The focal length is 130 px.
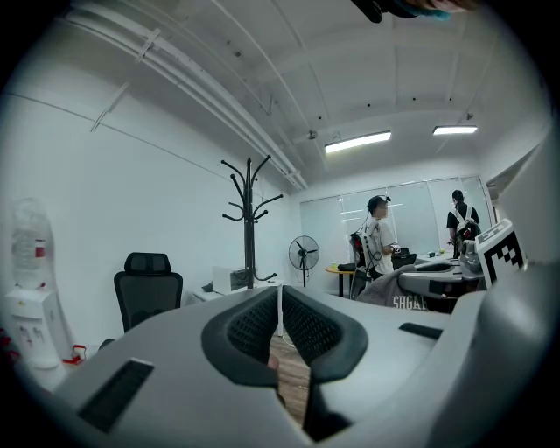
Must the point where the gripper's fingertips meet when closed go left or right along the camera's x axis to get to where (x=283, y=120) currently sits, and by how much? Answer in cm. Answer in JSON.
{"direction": "right", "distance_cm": 11.7}

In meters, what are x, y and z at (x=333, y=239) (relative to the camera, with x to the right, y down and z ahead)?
(1.418, 0.449, 3.236)

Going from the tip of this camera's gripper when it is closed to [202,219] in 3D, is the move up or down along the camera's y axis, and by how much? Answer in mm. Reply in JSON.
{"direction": "up", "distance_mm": 84}

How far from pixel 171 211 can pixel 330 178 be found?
143.50 inches

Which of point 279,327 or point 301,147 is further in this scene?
point 301,147

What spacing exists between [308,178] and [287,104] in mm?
2082

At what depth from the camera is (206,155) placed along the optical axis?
1.54 metres

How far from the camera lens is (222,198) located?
5.712 ft

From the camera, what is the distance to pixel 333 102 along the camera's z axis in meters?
2.06

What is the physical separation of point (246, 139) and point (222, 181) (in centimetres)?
73.1

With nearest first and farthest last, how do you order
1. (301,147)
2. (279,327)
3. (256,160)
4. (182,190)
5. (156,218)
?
1. (156,218)
2. (182,190)
3. (279,327)
4. (256,160)
5. (301,147)

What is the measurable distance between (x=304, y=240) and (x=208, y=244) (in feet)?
8.05

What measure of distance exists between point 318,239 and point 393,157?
3025 mm

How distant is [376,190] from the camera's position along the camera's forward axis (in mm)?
2855

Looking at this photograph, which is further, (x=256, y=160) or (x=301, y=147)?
(x=301, y=147)

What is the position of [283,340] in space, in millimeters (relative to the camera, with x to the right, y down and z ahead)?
(61, 1573, 1404)

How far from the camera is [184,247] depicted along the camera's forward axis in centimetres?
118.5

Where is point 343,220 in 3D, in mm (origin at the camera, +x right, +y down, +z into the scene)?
(1655, -23, 3180)

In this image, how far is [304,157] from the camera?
3.67 metres

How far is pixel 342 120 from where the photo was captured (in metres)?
2.35

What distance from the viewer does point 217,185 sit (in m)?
1.68

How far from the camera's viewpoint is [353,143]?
2047mm

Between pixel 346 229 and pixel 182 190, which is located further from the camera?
pixel 346 229

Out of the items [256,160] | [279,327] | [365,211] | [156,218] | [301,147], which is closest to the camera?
[156,218]

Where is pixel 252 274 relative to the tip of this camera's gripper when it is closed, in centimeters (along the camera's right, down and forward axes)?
(-14.7, 22.9, 56.9)

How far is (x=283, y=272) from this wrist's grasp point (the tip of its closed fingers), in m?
3.11

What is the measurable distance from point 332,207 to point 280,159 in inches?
73.59
